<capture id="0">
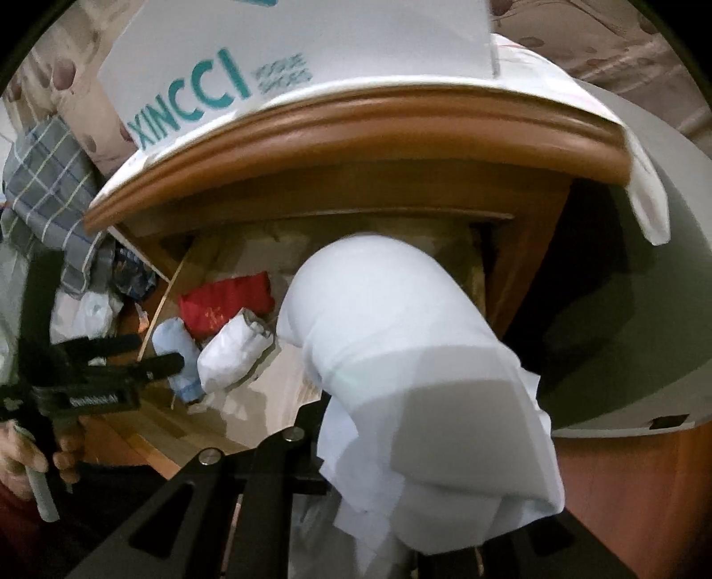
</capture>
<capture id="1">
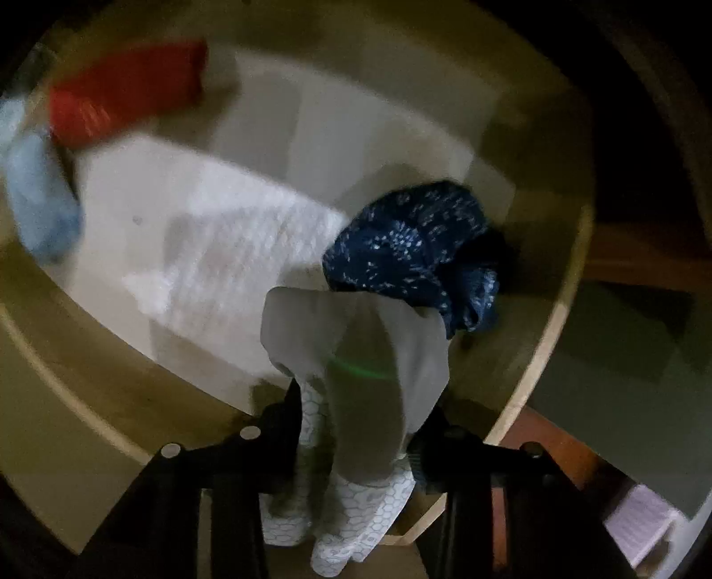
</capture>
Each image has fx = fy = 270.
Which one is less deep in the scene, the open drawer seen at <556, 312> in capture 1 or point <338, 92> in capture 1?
the open drawer seen at <556, 312> in capture 1
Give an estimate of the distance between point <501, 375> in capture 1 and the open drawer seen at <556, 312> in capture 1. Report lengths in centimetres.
4 centimeters
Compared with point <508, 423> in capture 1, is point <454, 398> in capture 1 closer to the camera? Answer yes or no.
no
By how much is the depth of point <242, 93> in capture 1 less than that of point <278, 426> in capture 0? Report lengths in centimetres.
12 centimeters
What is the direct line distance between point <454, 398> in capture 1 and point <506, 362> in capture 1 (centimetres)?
4 centimeters
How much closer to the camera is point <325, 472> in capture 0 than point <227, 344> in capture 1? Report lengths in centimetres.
9 centimeters
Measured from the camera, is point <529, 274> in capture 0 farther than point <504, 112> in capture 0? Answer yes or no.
yes
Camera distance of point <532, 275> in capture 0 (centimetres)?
17 centimeters
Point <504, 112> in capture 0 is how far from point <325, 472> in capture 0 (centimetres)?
13 centimeters
